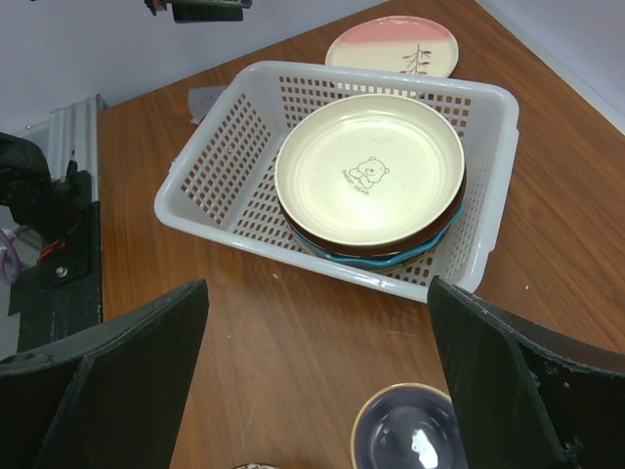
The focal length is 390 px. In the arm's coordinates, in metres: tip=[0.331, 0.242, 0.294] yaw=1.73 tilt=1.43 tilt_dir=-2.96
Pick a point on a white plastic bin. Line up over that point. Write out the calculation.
White plastic bin: at (216, 195)
Where the gripper would land: (364, 402)
Offset right in the image ≈ -0.172 m
Offset up in the image ≈ 0.242 m
Image right, in the arm's axes = (cos(yaw), sin(yaw)) = (cos(1.73), sin(1.73)) = (-0.159, 0.987)
Image up, in the arm's axes = (-sin(yaw), cos(yaw)) = (-0.987, -0.159)
Move = offset right × image right + offset up × image up = -0.172 × (-0.159, 0.987) + 0.242 × (-0.987, -0.159) = (-0.212, -0.208) m
Target = tip + move = (0.331, 0.242) + (-0.212, -0.208) = (0.119, 0.034) m
Distance to move = √((-0.212)² + (-0.208)²) = 0.297 m
Lined up to begin with (within 0.02 m)? 0.297 ≥ 0.02, so no
